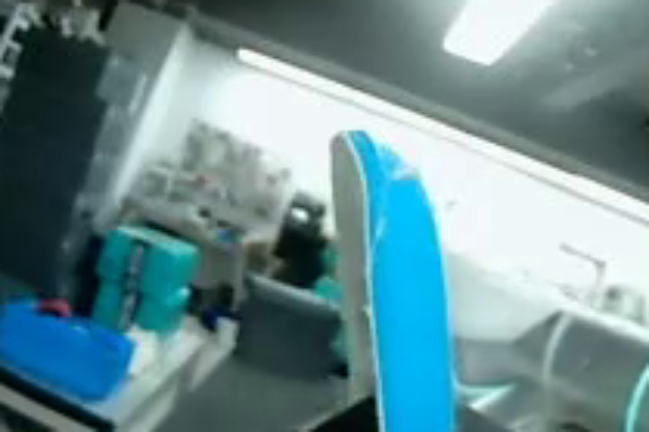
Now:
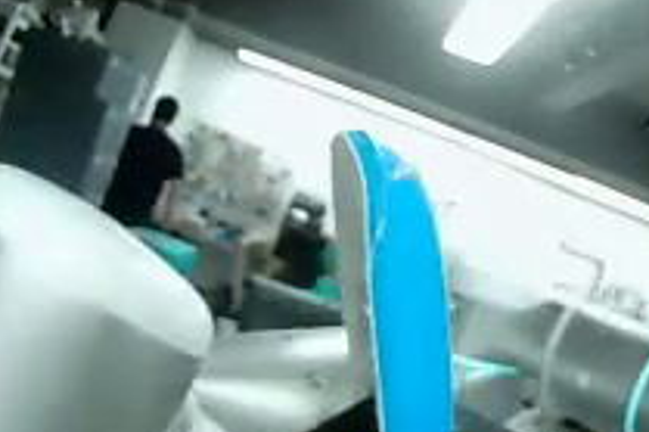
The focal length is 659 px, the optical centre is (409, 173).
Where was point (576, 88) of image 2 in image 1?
[576, 88]
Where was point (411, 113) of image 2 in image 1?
[411, 113]
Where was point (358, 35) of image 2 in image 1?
[358, 35]
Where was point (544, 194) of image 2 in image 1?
[544, 194]
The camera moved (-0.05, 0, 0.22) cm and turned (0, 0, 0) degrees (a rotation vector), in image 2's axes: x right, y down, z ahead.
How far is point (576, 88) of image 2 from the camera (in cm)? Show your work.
Same point in image 1: (576, 88)
Lens distortion: small
Corrected for the turn = (576, 88) rotated by (0, 0, 0) degrees = (576, 88)
Disparity in x = 576 - 576 = 0 px, too small to triangulate
Depth by eye ≈ 376.3 cm
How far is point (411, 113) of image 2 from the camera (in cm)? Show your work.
Same point in image 1: (411, 113)
Lens distortion: small
Corrected for the turn = (411, 113) rotated by (0, 0, 0) degrees = (411, 113)
Disparity in x = 411 - 411 = 0 px, too small to triangulate
Depth by eye ≈ 467.1 cm
